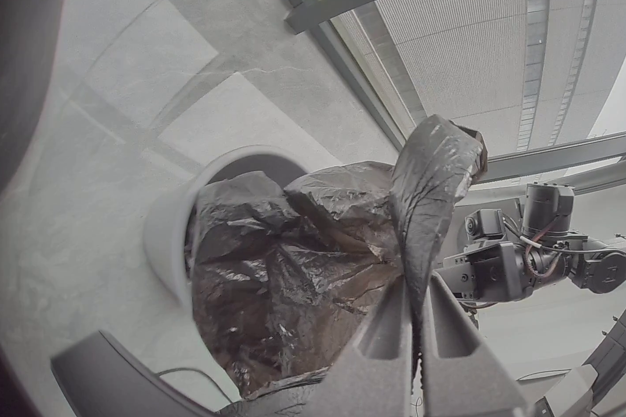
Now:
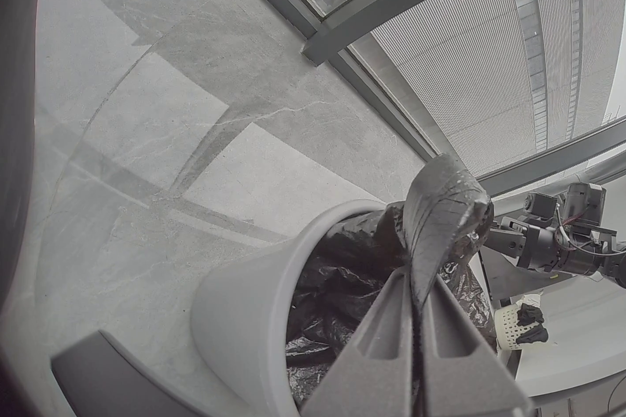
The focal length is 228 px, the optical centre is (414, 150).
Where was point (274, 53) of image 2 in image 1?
[258, 17]
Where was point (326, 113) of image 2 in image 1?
[296, 78]
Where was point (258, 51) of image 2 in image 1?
[243, 14]
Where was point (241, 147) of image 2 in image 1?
[211, 96]
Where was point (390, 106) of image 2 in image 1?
[363, 81]
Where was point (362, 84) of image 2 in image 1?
[339, 57]
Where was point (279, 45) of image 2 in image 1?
[264, 10]
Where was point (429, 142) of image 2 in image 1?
[397, 124]
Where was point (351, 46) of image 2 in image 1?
[333, 20]
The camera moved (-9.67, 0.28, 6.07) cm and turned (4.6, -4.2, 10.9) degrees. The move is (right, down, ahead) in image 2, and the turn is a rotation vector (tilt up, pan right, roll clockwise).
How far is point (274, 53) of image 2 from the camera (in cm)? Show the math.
Same point in image 1: (258, 17)
Lens distortion: too large to triangulate
Depth ≈ 47.3 cm
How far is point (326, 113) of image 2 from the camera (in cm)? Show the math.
Same point in image 1: (296, 78)
Lens distortion: too large to triangulate
Depth ≈ 59.5 cm
